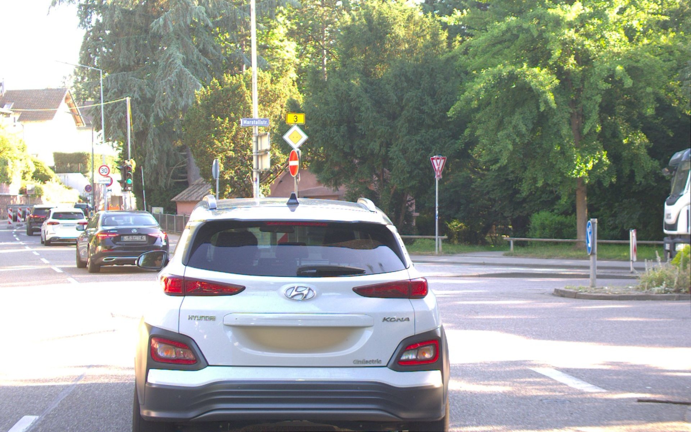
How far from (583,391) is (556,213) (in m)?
45.7

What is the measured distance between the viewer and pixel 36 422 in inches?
335

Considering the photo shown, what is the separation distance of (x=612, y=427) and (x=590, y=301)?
12.1 metres

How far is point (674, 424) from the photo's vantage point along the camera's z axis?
8.83 m

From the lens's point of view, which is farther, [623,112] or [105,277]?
[623,112]

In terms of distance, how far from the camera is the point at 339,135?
137ft

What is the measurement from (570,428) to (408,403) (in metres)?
2.67

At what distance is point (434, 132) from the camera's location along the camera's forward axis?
4047 centimetres

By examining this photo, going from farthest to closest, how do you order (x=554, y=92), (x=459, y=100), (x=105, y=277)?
1. (x=459, y=100)
2. (x=554, y=92)
3. (x=105, y=277)

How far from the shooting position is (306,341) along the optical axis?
6.32 meters

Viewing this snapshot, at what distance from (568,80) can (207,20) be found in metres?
26.6

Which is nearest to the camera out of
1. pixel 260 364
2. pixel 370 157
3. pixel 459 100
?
pixel 260 364

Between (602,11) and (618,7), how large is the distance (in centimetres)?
196

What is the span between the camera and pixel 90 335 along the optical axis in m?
14.2

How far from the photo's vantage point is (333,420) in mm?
6288

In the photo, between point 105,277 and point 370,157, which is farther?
point 370,157

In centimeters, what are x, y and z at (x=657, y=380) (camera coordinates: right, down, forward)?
(293, 156, 1147)

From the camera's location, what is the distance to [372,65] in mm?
41891

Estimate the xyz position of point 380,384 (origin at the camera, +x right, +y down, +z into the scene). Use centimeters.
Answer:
(19, 89, 637)

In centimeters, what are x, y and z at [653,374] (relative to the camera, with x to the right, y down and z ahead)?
(301, 157, 1194)

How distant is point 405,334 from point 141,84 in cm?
6195

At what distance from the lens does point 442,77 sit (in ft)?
132
